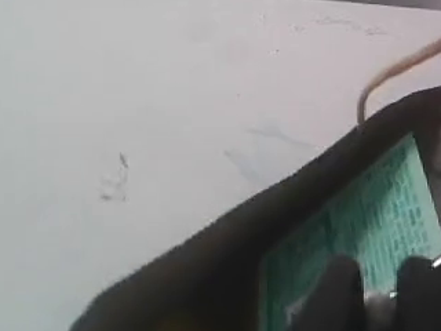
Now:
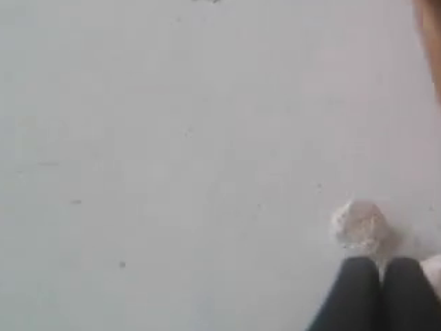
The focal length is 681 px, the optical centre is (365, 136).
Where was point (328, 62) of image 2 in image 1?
out of view
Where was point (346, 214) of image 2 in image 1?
out of view
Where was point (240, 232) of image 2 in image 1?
out of view
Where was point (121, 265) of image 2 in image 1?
out of view
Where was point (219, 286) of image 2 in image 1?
out of view
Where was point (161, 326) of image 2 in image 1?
out of view
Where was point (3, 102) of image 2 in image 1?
out of view
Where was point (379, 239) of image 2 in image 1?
out of view
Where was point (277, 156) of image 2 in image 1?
out of view
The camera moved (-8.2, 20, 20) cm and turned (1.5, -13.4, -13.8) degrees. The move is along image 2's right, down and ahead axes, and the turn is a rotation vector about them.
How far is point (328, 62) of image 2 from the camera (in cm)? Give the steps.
In image 1: out of view, so can't triangulate
Depth ≈ 28.0 cm
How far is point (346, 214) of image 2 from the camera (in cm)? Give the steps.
In image 1: out of view, so can't triangulate
Depth ≈ 21.9 cm
